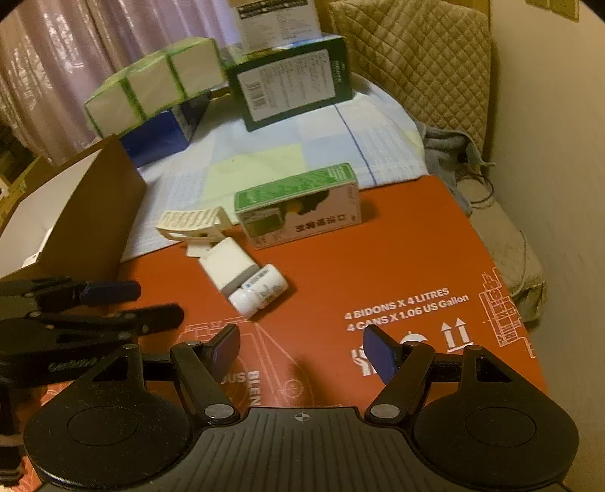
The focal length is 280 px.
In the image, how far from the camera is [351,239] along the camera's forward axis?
0.903 ft

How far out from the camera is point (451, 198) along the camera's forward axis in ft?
0.917

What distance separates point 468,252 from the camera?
0.237 meters

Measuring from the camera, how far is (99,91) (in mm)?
330

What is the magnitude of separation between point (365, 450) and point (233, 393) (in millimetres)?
190

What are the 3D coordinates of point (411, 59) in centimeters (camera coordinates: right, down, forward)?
(25.2, -46.9, 49.3)

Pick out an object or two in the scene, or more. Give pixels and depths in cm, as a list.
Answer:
- bottle (259, 289): 23.3 cm

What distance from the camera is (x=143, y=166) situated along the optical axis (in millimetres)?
474

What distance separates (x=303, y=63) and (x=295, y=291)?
368 millimetres

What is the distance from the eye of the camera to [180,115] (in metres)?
0.442

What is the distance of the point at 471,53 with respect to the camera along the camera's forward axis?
46.1cm

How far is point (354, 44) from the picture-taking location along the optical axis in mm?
471

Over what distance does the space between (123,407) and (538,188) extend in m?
0.877

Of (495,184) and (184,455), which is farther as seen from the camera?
(495,184)

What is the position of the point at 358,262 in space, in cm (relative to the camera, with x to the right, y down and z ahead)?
(5.2, 0.0, 25.8)

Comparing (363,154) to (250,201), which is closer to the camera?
(250,201)

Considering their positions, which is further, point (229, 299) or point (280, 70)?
point (280, 70)

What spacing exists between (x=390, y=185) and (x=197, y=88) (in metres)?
0.370
